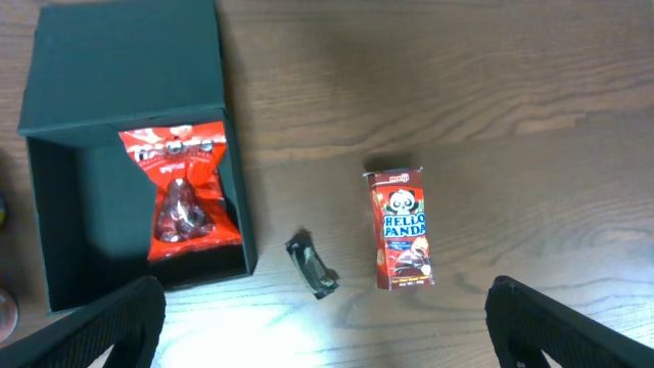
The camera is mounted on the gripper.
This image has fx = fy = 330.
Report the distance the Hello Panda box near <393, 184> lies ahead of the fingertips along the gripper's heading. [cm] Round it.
The Hello Panda box near <393, 184>: 29 cm.

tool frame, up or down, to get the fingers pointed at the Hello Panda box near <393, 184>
The gripper should go down.

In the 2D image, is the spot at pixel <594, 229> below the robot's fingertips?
No.

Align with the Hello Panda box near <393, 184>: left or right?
Right, as far as I can tell.

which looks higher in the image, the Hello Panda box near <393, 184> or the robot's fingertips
In the image, the Hello Panda box near <393, 184> appears higher than the robot's fingertips.

